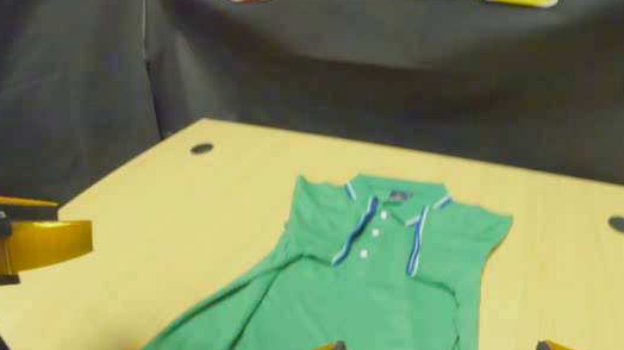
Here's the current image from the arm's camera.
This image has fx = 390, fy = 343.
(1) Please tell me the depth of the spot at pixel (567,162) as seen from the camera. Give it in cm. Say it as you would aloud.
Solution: sixty-one centimetres
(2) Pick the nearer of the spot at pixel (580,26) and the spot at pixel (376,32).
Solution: the spot at pixel (580,26)
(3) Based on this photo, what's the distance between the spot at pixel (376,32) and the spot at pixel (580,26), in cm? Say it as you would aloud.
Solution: thirty-seven centimetres
